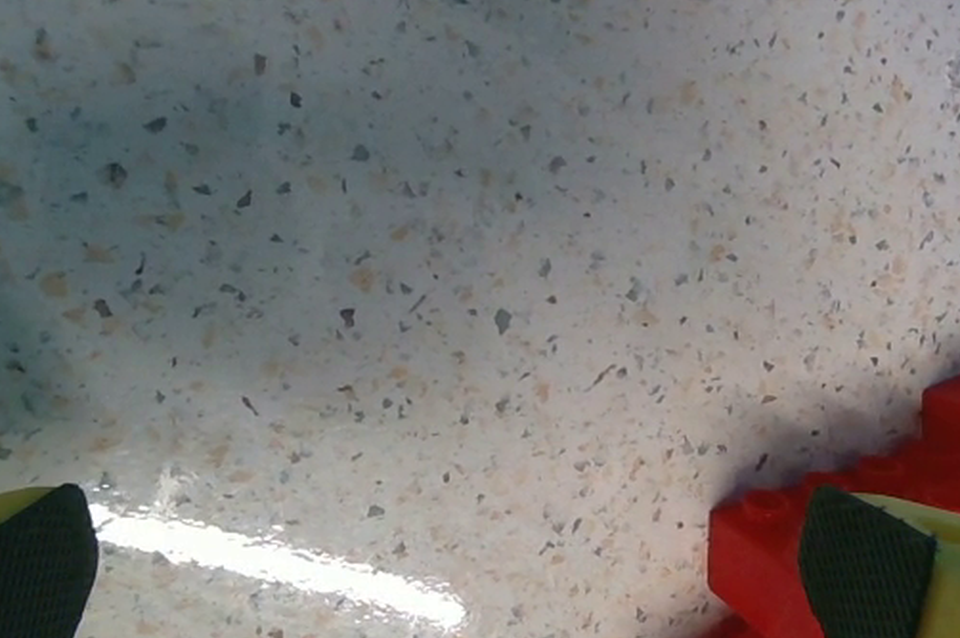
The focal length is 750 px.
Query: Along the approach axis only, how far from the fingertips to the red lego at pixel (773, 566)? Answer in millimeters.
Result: 33 mm
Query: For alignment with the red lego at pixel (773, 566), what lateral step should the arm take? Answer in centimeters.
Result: 6.3 cm to the right
